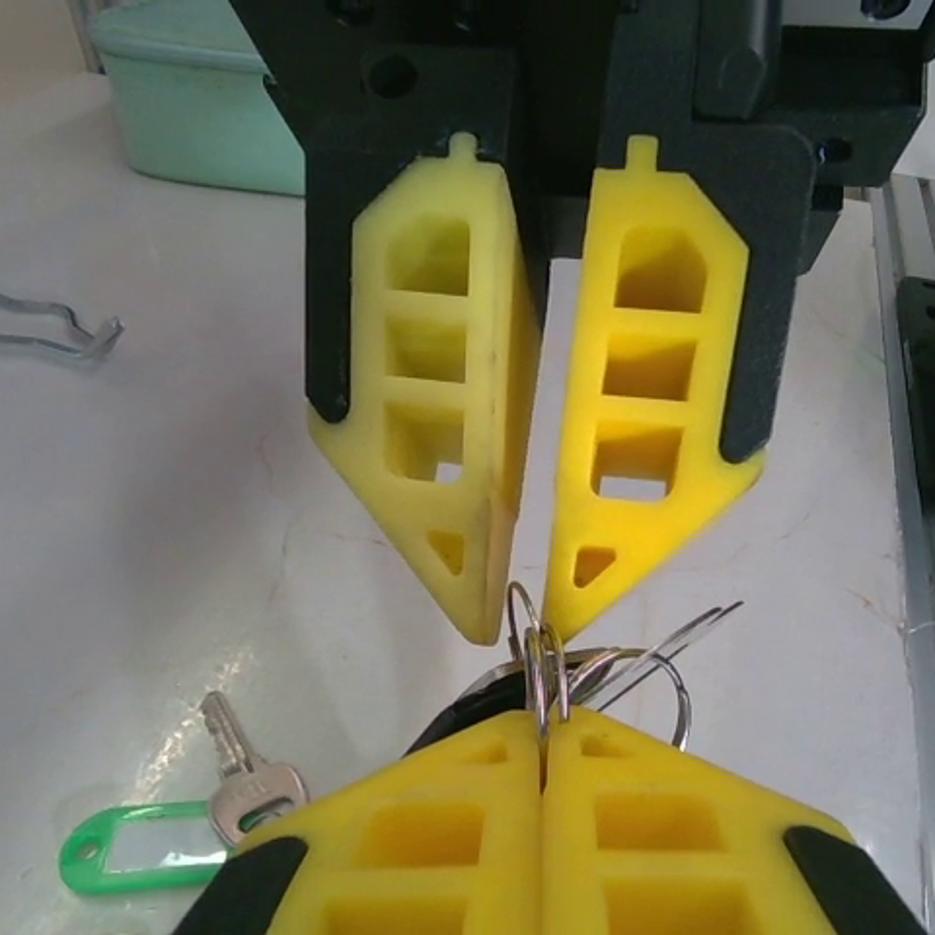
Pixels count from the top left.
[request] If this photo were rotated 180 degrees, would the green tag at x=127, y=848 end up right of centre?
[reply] yes
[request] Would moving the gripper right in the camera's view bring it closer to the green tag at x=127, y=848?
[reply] no
